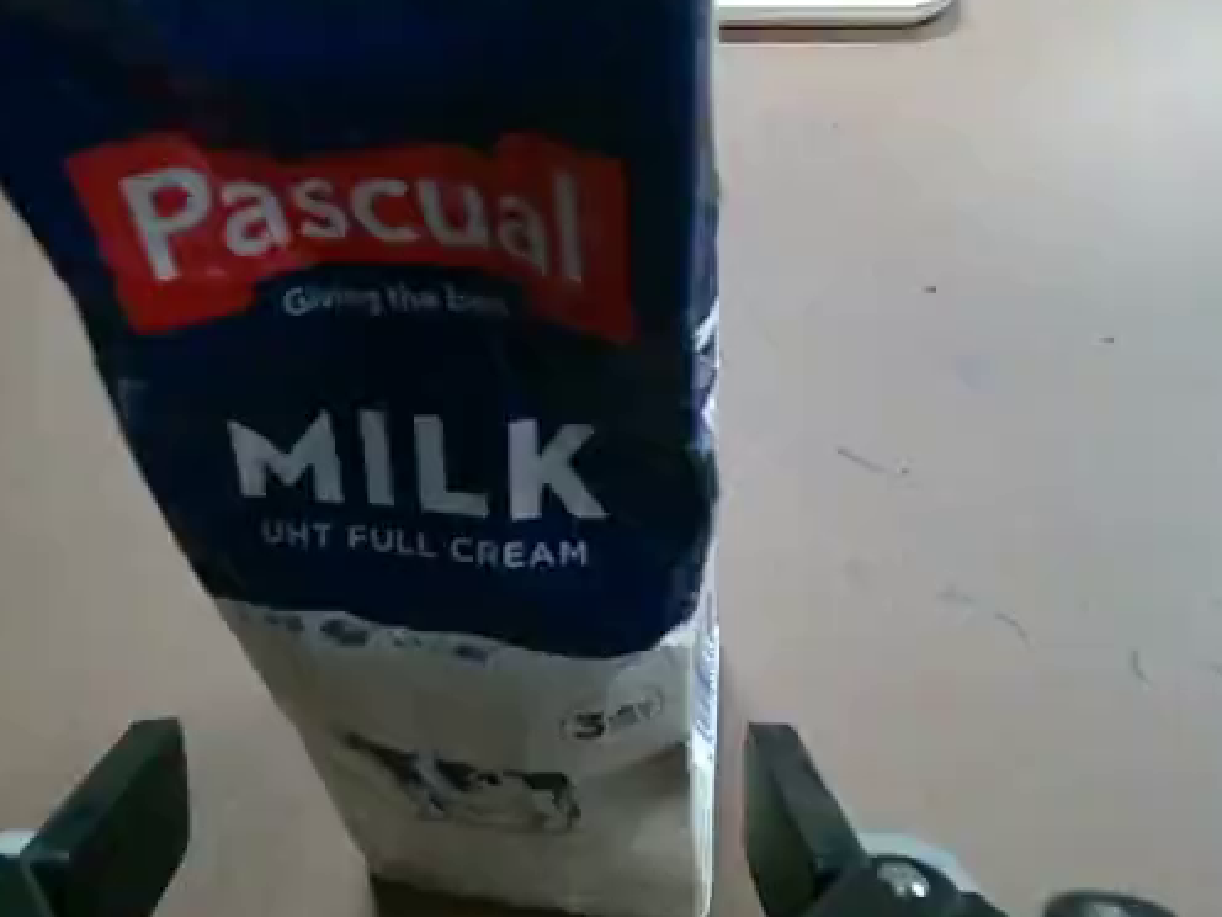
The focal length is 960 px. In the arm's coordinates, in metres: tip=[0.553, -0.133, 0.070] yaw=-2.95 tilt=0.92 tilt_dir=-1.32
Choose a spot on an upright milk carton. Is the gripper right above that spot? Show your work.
Upright milk carton: pixel (452, 368)
Going straight down, the gripper lands at: (473, 732)
Error right in the image ≈ 0.008 m (measured in the arm's xy plane; from this camera angle, the point appears left of the landing spot)
Error up in the image ≈ -0.003 m
Image right, in the arm's axes = (cos(yaw), sin(yaw)) = (cos(-2.95), sin(-2.95)) = (-0.982, -0.190)
Image up, in the arm's axes = (-sin(yaw), cos(yaw)) = (0.190, -0.982)
Move = error right × image right + error up × image up = 0.008 × (-0.982, -0.190) + (-0.003) × (0.190, -0.982) = (-0.008, 0.001) m
Goal = tip + move = (0.553, -0.133) + (-0.008, 0.001) = (0.545, -0.132) m
Distance to move = √((-0.008)² + 0.001²) = 0.008 m
Lined up (within 0.02 m)? 0.008 < 0.02, so yes
